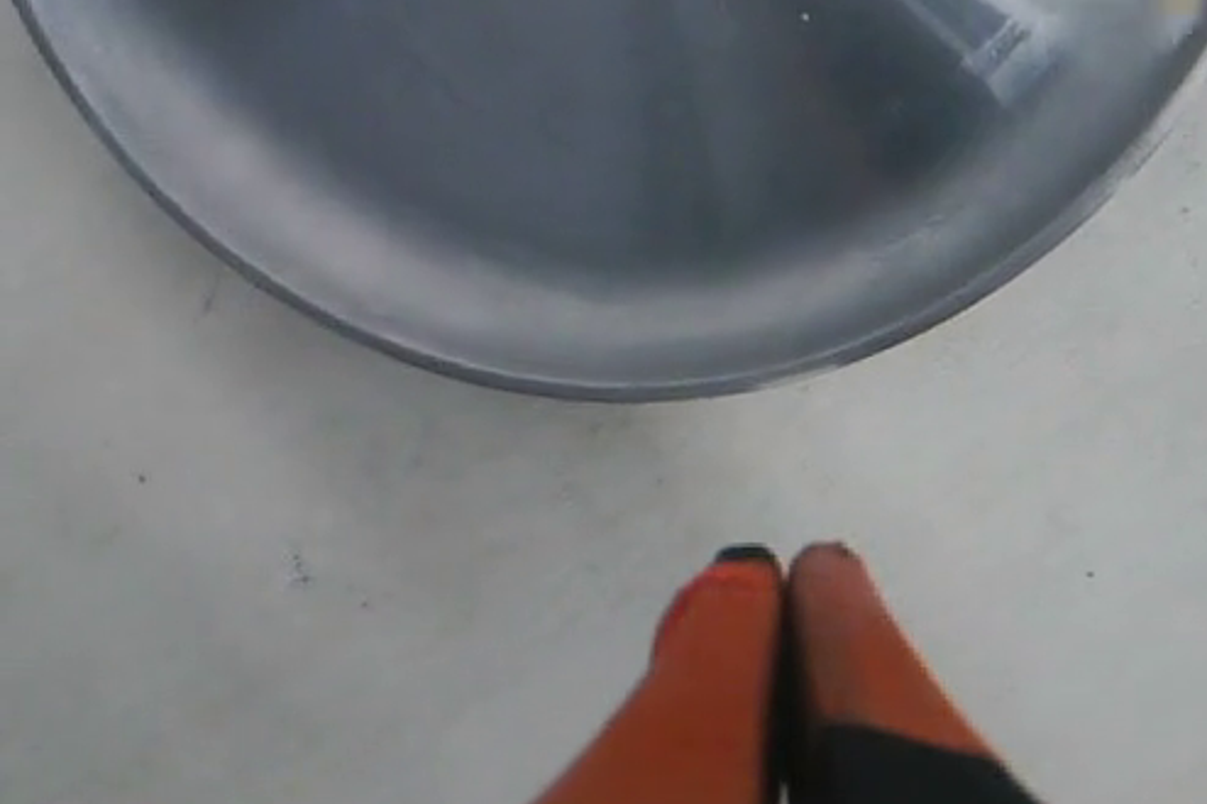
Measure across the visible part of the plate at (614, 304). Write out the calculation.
True span ~ 22.5 cm
Opposite edges: (67, 90), (1183, 90)
Apparent span = 1183 - 67 = 1116 px
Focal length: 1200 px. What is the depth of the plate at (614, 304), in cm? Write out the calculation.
Distance from the camera = focal length * true span / apparent span = 1200 * 22.5 / 1116 = 24.2 cm
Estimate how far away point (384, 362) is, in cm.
26.9
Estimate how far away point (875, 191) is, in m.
0.25
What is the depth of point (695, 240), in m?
0.25
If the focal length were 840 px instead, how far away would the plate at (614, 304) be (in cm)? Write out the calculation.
Distance from the camera = focal length * true span / apparent span = 840 * 22.5 / 1116 = 16.9 cm
